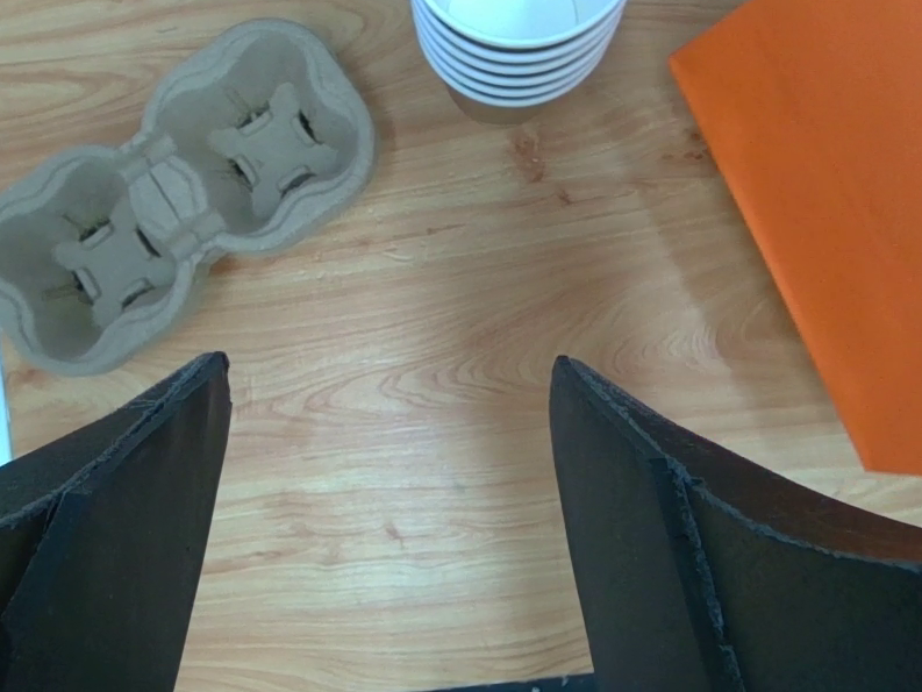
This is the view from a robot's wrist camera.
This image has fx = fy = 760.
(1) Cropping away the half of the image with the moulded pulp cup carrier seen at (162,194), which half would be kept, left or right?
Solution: right
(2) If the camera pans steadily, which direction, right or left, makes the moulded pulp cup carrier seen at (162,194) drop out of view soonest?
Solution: right
